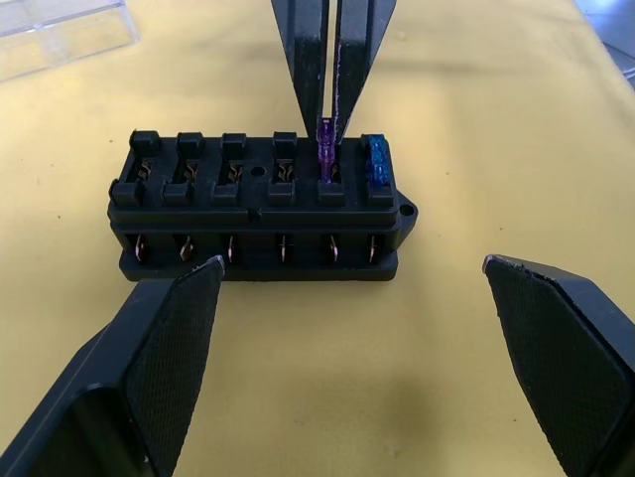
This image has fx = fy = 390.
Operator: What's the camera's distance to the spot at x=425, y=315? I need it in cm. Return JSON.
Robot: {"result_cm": 12.6}
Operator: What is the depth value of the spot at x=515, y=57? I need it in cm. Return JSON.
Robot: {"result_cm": 21.4}
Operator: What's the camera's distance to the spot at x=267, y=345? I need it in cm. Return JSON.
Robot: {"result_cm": 12.1}
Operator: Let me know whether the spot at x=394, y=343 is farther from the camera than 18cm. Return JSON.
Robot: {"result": false}
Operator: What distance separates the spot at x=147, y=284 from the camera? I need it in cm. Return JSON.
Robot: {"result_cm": 7.5}
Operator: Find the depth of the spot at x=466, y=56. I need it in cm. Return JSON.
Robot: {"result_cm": 21.4}
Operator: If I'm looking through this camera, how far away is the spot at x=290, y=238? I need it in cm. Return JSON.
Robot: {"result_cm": 12.6}
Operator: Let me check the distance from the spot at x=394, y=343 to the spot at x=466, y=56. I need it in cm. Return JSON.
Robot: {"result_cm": 17.2}
